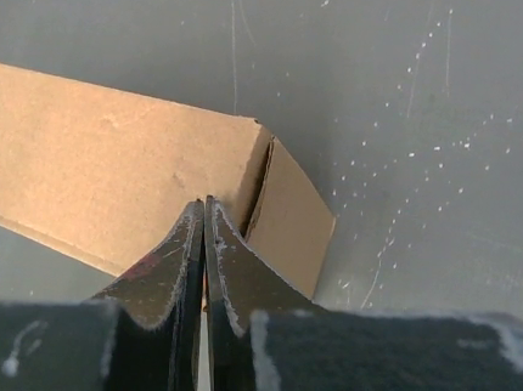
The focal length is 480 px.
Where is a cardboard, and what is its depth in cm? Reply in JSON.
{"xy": [89, 169], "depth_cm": 17.5}
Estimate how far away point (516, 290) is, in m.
0.27
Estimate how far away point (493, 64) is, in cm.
30.4
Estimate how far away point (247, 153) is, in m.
0.16
